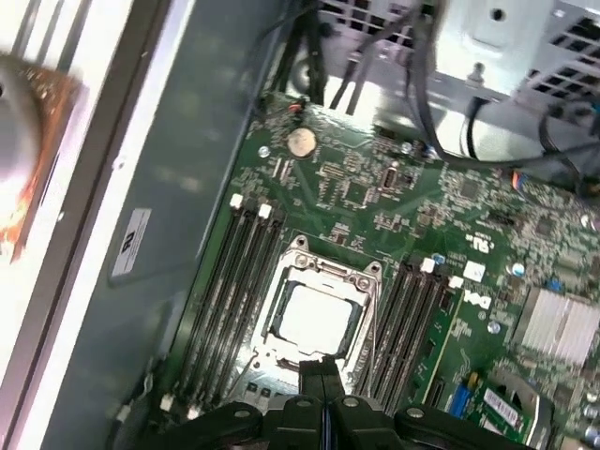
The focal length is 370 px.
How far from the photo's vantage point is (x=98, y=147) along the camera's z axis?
117 millimetres

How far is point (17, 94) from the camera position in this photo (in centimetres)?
27.4

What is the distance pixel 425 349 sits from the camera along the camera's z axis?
252 millimetres

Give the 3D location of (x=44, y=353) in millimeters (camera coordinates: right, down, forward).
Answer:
(-82, 41, 119)

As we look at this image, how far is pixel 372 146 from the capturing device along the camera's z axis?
26.4cm

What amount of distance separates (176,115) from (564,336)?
27.6 cm

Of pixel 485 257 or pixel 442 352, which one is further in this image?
pixel 485 257

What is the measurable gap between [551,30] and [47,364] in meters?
0.282

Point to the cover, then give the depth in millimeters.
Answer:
(330, 272), 259 millimeters

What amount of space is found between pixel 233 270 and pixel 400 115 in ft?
0.551

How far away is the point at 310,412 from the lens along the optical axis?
103 millimetres

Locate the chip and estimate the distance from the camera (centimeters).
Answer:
[314,314], 25.7 centimeters

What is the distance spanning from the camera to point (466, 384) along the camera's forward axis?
259 mm

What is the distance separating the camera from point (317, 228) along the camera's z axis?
0.265 meters

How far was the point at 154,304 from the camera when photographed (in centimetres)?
21.3

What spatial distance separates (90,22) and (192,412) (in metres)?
0.309

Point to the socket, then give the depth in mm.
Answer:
(264, 350), 262 mm

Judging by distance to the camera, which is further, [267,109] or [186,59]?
[267,109]

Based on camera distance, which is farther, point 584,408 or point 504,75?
point 584,408

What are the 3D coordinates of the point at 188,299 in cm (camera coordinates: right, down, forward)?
(-8.0, 5.2, 27.2)
